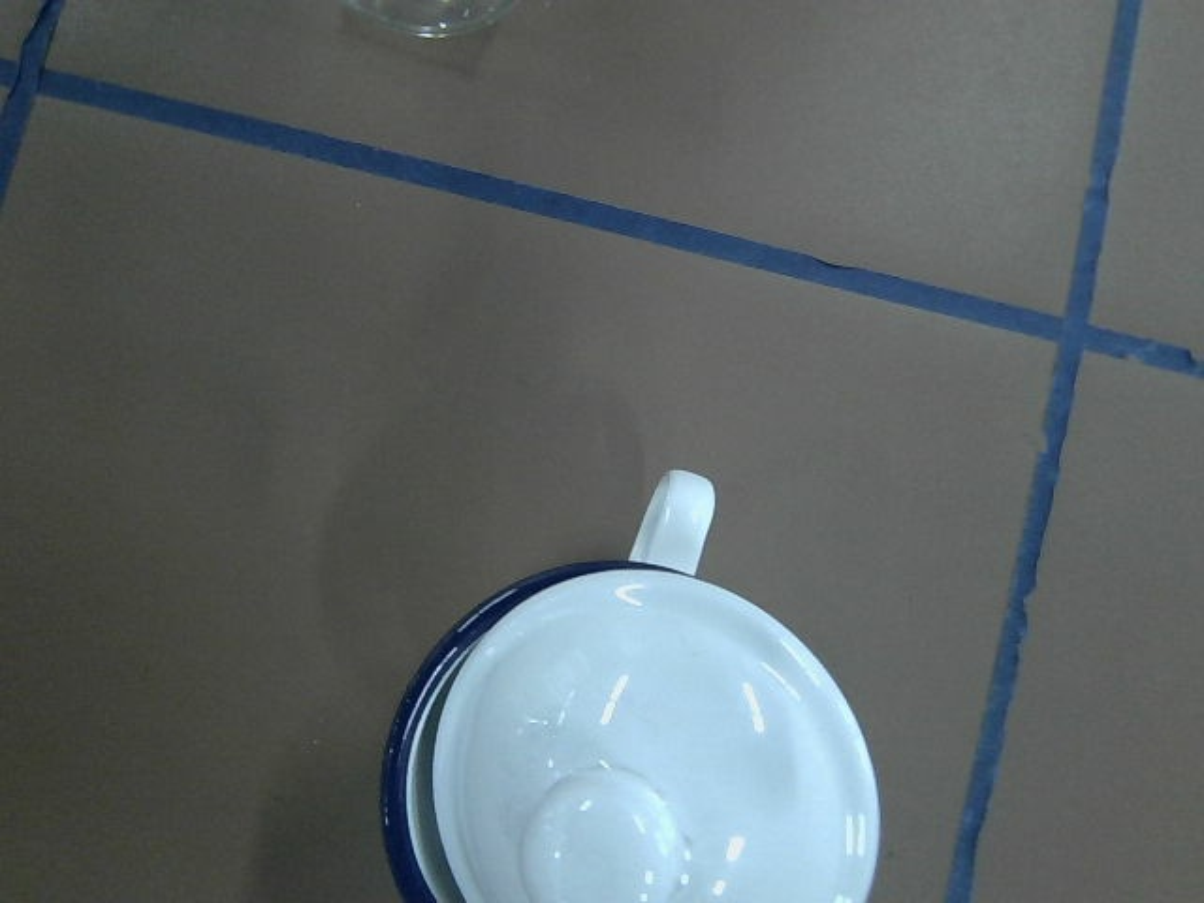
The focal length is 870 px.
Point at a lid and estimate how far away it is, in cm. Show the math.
Location: (646, 744)
Opposite edges: (437, 736), (860, 736)
Apparent size = 860 - 437 = 423 px
Real size ~ 10.0 cm
Distance = focal length * real size / apparent size = 870 * 10.0 / 423 = 20.6 cm
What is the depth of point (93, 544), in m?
0.305
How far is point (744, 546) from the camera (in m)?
0.320
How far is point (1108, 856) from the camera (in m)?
0.321
